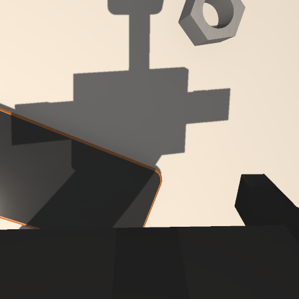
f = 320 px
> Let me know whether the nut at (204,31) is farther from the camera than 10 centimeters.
Yes
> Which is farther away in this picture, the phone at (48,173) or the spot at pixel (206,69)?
The spot at pixel (206,69)
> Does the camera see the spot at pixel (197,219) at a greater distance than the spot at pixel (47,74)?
Yes
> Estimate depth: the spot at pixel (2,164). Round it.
Roughly 21 centimeters
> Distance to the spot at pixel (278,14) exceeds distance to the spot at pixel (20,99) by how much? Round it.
Roughly 6 centimeters
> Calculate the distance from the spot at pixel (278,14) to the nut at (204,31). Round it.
Roughly 8 centimeters
